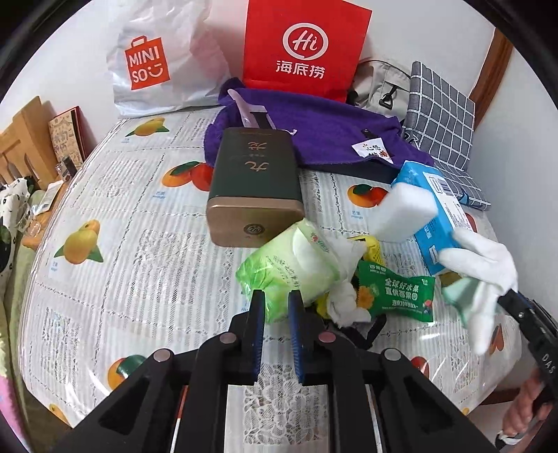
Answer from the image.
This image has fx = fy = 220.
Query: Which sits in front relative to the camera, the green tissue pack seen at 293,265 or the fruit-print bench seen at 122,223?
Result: The green tissue pack, by the look of it.
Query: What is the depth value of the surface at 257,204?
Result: About 16.3 centimeters.
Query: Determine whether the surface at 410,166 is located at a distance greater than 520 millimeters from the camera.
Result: No.
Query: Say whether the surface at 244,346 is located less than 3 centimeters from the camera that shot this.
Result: No.
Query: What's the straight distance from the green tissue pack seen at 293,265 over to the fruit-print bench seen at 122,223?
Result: My estimate is 20.2 centimeters.
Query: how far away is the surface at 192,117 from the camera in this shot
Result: Roughly 32.3 centimeters from the viewpoint.
